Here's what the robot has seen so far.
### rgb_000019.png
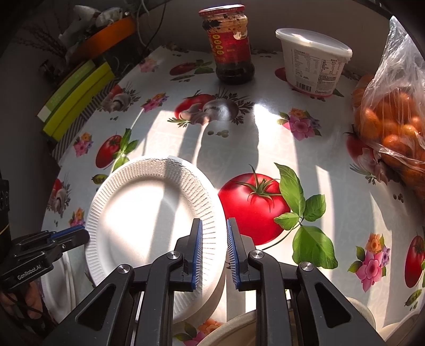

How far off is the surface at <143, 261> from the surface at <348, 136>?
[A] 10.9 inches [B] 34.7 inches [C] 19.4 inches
A
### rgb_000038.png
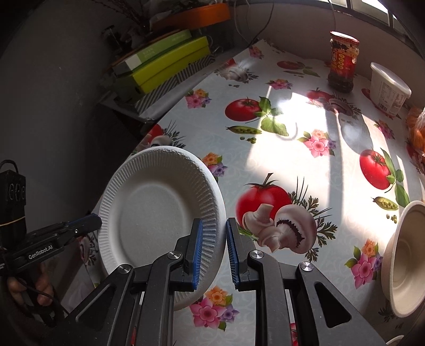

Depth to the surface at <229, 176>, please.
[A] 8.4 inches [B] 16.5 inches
A
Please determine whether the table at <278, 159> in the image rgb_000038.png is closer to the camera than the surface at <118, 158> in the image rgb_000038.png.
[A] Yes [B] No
A
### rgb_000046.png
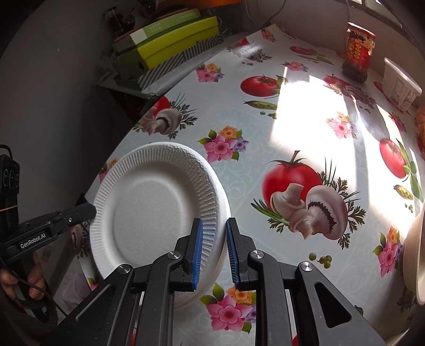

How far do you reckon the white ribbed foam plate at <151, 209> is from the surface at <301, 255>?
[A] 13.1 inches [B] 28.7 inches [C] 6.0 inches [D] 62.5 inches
C
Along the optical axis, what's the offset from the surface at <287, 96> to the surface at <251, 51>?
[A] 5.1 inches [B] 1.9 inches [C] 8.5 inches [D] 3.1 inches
D
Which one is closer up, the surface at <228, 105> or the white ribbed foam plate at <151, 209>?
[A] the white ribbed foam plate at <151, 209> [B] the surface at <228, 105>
A
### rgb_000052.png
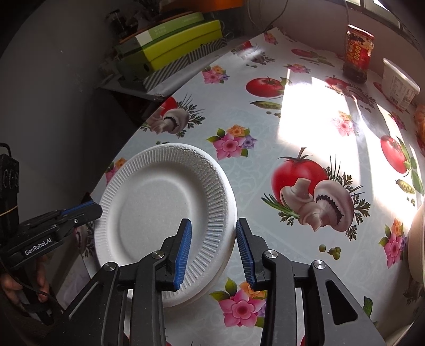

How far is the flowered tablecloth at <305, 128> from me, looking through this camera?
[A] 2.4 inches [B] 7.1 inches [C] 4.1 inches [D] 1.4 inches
B
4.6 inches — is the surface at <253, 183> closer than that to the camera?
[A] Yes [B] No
B
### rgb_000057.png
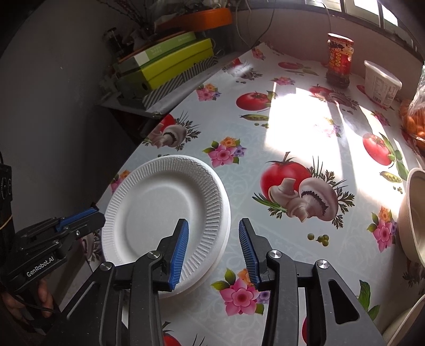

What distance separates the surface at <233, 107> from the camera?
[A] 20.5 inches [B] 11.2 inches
B
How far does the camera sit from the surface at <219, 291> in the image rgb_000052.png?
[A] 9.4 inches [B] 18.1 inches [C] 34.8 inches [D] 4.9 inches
D
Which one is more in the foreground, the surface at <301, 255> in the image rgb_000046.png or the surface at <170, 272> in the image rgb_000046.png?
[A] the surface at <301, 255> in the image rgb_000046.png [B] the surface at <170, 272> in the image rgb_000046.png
B
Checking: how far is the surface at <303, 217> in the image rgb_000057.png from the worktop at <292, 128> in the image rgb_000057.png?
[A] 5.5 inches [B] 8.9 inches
A
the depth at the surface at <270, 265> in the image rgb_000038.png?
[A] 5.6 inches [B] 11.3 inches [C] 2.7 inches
C
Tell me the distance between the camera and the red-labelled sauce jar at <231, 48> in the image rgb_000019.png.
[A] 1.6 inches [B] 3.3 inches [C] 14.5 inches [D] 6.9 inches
D
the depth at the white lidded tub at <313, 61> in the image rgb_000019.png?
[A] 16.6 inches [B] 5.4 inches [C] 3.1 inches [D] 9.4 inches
B
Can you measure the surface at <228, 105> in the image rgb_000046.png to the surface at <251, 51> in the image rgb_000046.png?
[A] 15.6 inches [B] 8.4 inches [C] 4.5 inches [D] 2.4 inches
B
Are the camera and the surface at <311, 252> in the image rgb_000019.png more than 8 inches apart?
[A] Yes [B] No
B
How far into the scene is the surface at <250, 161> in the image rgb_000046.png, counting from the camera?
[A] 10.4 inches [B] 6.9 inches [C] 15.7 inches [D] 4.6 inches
B
